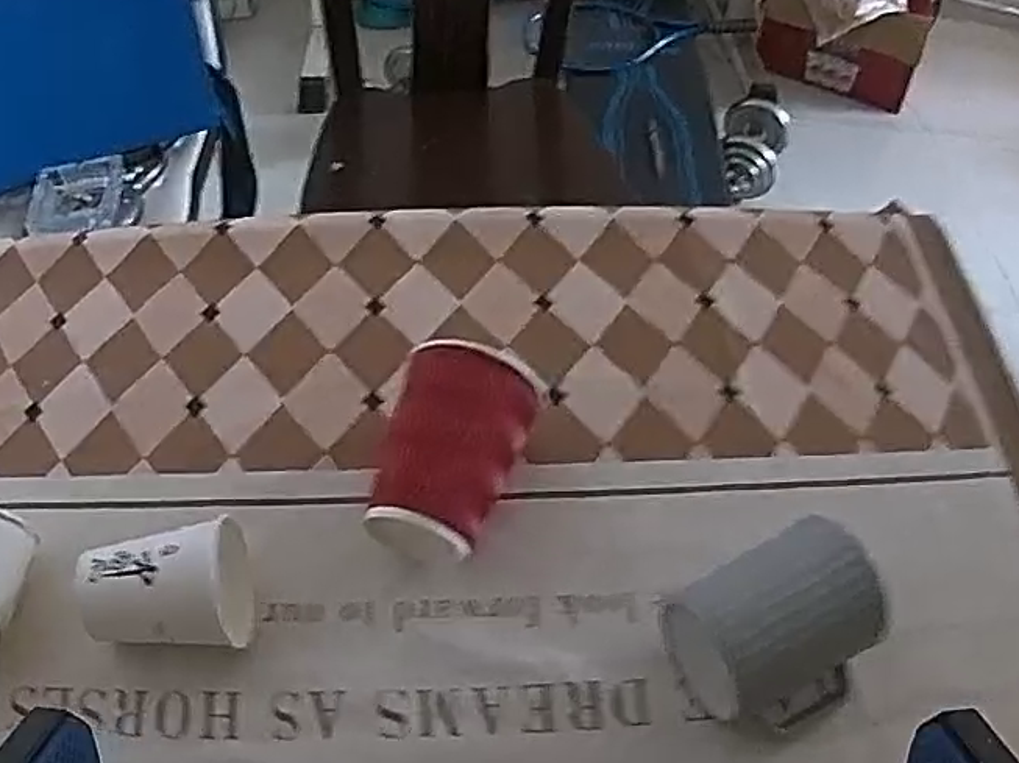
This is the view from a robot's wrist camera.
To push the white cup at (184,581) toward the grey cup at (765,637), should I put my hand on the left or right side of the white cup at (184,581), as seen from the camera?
left

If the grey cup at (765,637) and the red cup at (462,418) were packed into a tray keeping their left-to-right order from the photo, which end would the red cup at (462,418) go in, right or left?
left

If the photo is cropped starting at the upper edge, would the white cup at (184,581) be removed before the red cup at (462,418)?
no

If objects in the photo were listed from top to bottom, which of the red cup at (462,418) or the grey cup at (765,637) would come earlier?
the red cup

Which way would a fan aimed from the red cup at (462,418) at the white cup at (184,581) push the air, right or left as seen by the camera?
left

